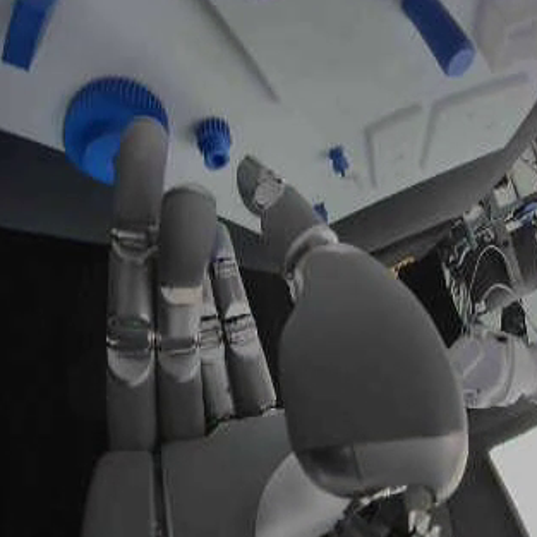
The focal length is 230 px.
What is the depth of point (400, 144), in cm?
18.6
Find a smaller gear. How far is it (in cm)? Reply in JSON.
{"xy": [215, 136], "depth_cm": 12.3}
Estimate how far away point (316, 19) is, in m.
0.079
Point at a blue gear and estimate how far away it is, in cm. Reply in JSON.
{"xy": [112, 124], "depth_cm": 8.6}
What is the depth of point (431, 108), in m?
0.148
